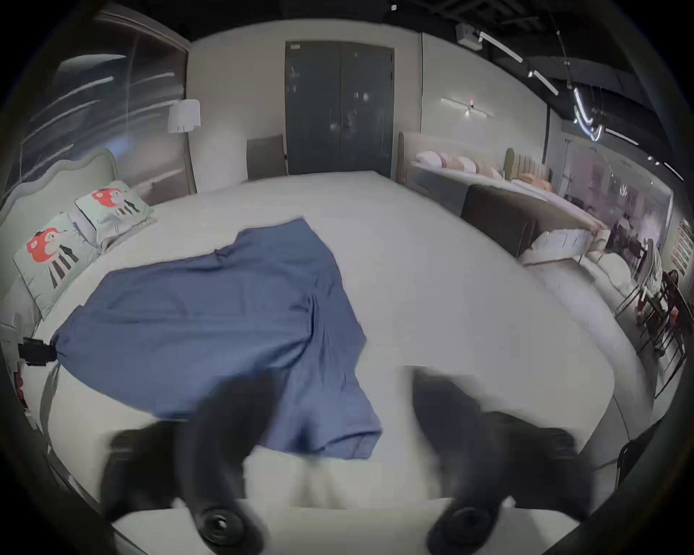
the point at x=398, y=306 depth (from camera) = 26.1 cm
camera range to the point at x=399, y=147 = 241.8 cm
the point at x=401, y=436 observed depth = 13.4 cm
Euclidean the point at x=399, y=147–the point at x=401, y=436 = 308.0 cm
